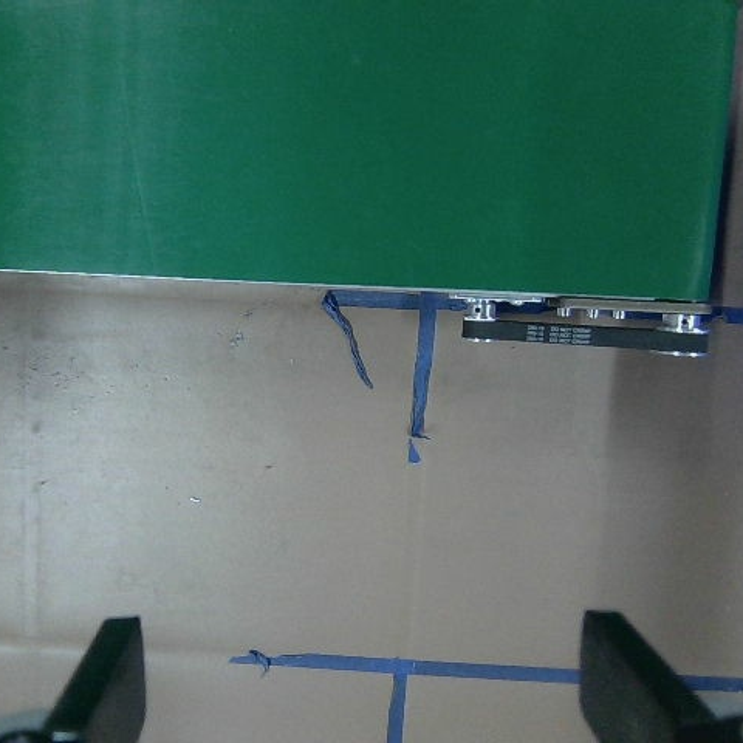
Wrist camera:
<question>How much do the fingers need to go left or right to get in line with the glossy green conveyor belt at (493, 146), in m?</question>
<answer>right by 0.083 metres</answer>
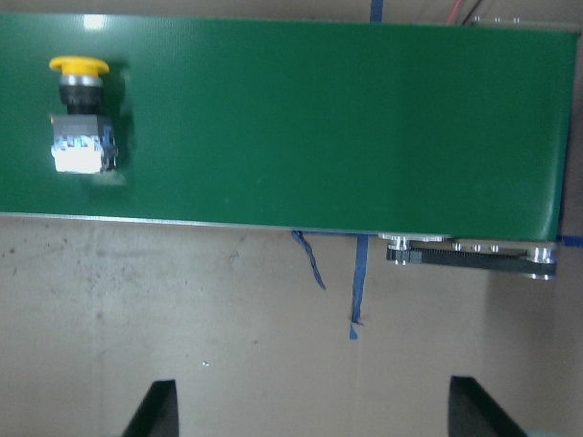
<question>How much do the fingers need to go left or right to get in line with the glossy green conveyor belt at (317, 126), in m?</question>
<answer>right by 0.017 metres</answer>
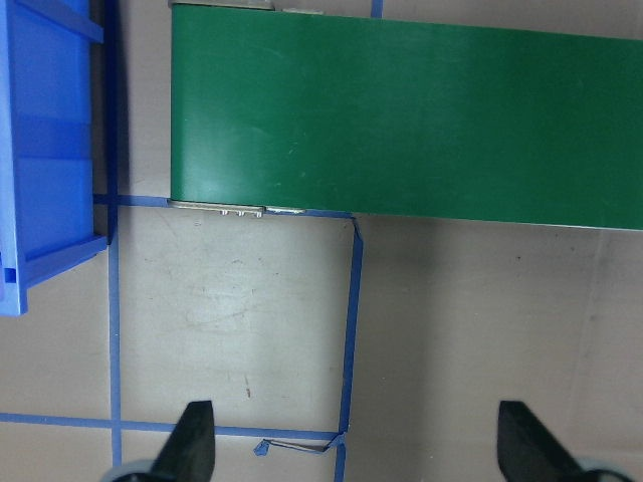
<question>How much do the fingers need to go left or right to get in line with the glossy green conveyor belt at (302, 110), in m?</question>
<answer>left by 0.031 metres</answer>
